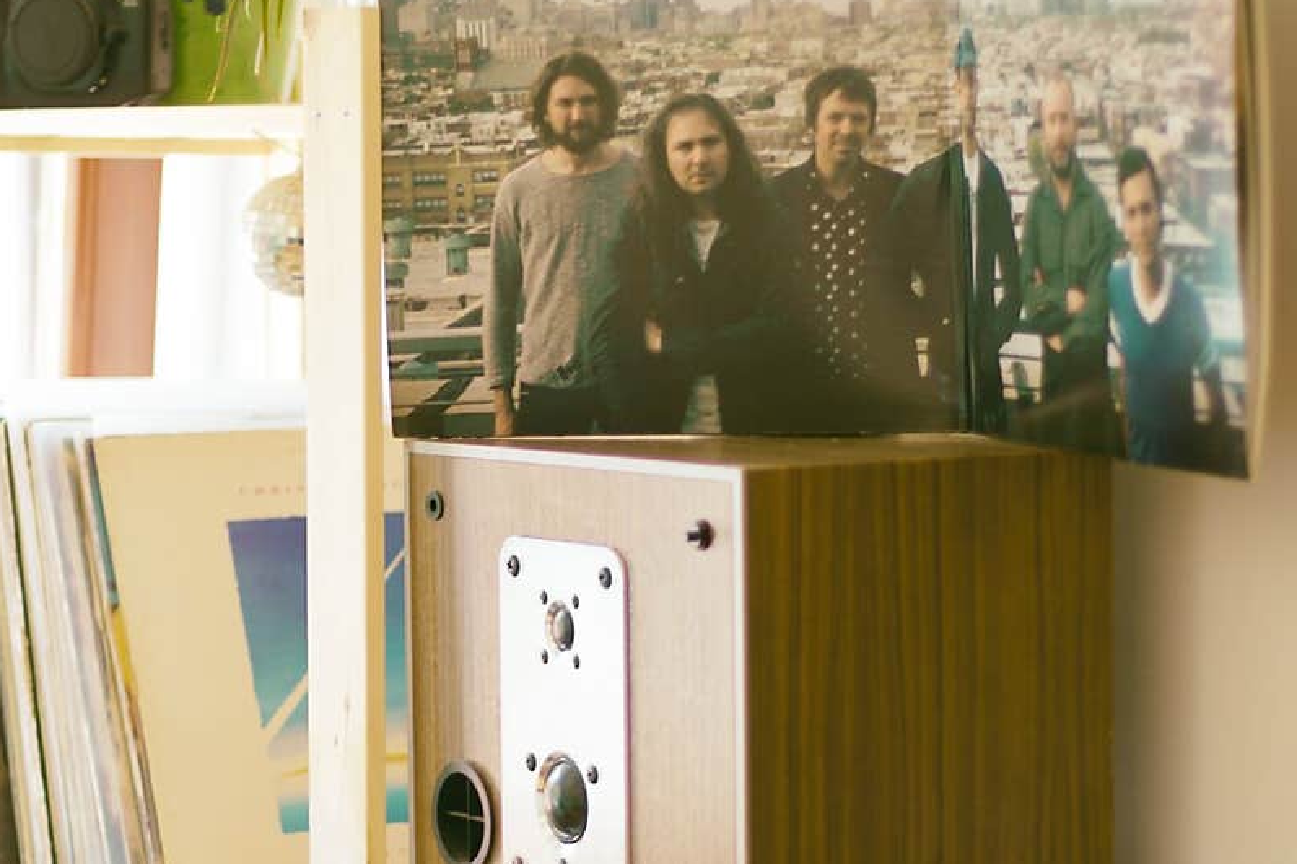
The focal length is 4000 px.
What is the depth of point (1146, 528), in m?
2.162
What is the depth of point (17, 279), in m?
3.253
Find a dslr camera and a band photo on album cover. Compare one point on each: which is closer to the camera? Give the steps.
Dslr camera: pixel (62, 34), depth ≈ 257.5 cm
Band photo on album cover: pixel (822, 144), depth ≈ 212.4 cm
Depths: 212.4 < 257.5
Answer: band photo on album cover
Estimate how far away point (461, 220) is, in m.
2.198
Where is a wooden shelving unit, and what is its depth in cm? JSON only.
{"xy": [339, 654], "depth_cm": 227.7}
